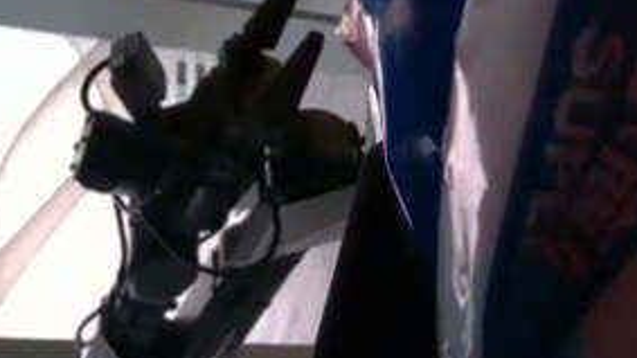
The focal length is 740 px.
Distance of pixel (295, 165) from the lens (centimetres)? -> 55.6 cm
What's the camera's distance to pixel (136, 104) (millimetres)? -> 544 mm
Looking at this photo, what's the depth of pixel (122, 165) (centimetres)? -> 56.4 cm
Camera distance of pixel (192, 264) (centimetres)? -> 62.8 cm
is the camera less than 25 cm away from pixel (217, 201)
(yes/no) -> no
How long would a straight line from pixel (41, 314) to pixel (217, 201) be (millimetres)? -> 1549 mm
